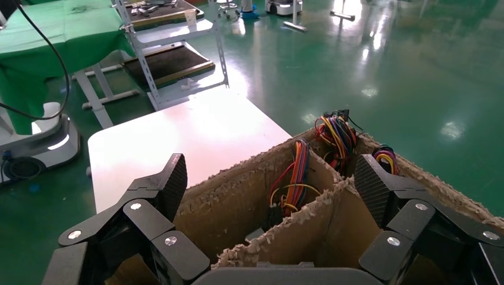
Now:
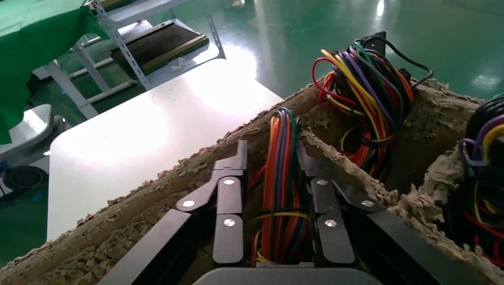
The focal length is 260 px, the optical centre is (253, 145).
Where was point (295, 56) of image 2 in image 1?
[287, 89]
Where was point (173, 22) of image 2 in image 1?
[183, 45]
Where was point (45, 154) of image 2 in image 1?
[49, 148]
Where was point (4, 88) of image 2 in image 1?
[34, 86]
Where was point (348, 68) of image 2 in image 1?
[330, 125]
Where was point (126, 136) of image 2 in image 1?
[155, 141]
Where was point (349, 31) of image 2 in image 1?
[335, 73]
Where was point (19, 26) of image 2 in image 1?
[63, 38]
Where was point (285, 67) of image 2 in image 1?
[277, 98]
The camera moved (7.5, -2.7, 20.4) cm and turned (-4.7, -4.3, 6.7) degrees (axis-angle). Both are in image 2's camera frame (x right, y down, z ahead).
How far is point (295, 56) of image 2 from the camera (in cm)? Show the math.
Same point in image 1: (287, 89)
Lens distortion: small
With the camera's turn undone = (287, 89) rotated by (4.7, 4.3, -6.7) degrees = (300, 61)
Parallax in x = 300 - 295 = 5 px, too small to triangulate
Depth ≈ 220.9 cm
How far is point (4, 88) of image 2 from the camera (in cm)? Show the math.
Same point in image 1: (34, 86)
Lens distortion: small
With the camera's turn undone = (34, 86) rotated by (4.7, 4.3, -6.7) degrees = (56, 91)
Parallax in x = 56 - 4 = 52 px
Pixels from centre = 56 - 253 = -197 px
Depth = (focal length · move right - pixels from centre · move ahead) / parallax = (260 · 7.5 - (-197) · 20.4) / 52 = (1950 - (-4018.8)) / 52 = 5968.8 / 52 = 114.8 cm
